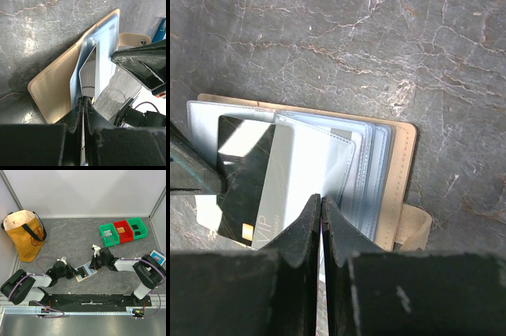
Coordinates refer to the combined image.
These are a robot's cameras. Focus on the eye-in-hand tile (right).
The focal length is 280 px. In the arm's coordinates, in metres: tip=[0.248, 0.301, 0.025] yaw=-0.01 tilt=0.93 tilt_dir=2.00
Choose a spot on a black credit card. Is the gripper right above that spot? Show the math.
Black credit card: at (245, 185)
Going straight down, the gripper lands at: (334, 196)
Error right in the picture ≈ -0.059 m
Error up in the picture ≈ 0.005 m
Picture right, in the arm's axes = (cos(yaw), sin(yaw)) = (cos(-0.01), sin(-0.01)) = (1.000, -0.010)
Picture up, in the arm's axes = (-sin(yaw), cos(yaw)) = (0.010, 1.000)
Move = error right · picture right + error up · picture up = -0.059 · (1.000, -0.010) + 0.005 · (0.010, 1.000) = (-0.059, 0.006) m
New position = tip + move = (0.248, 0.301) + (-0.059, 0.006) = (0.189, 0.307) m
Distance to move = √((-0.059)² + 0.006²) = 0.059 m
Lined up (within 0.02 m)? 0.059 ≥ 0.02, so no
